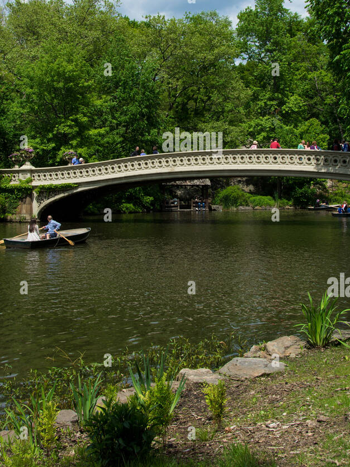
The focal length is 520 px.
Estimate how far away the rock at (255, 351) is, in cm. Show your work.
Opposite edges: (243, 355), (271, 358)
Real span ≈ 39.4 cm
Span in the image = √((271 - 243)² + (358 - 355)²) = 28 px
Distance from the camera = focal length × real span / span in the image = 520 × 39.4 / 28 = 731.7 cm
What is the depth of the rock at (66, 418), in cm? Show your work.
Opposite edges: (55, 419), (78, 419)
Real span ≈ 22.2 cm
Span in the image = 78 - 55 = 23 px
Distance from the camera = focal length × real span / span in the image = 520 × 22.2 / 23 = 501.9 cm
